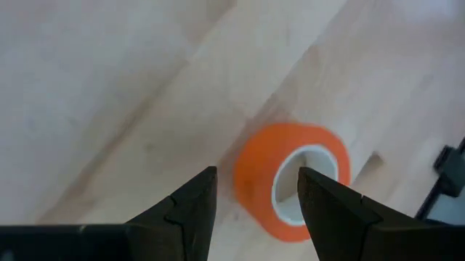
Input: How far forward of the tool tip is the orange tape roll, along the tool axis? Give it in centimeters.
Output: 1.0 centimetres.
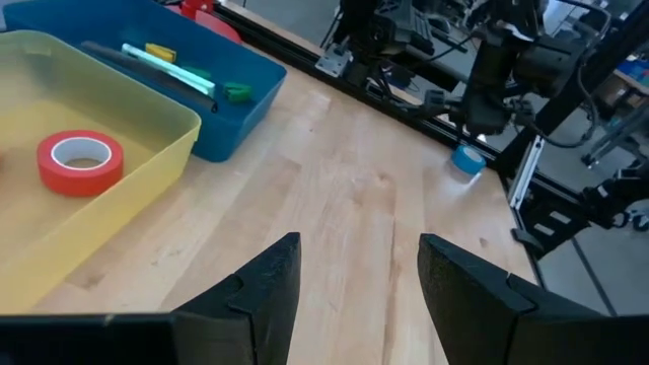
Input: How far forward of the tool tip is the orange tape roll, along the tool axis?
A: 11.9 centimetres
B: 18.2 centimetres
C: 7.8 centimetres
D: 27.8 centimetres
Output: B
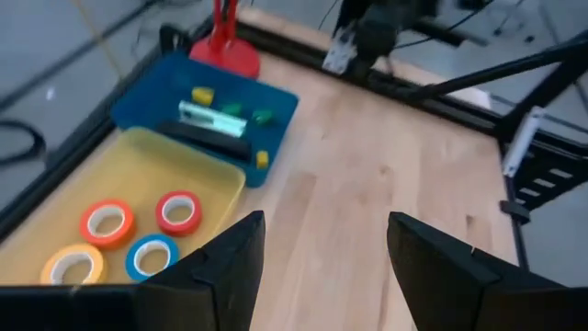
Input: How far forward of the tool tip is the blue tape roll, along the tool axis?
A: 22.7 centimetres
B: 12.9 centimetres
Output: A
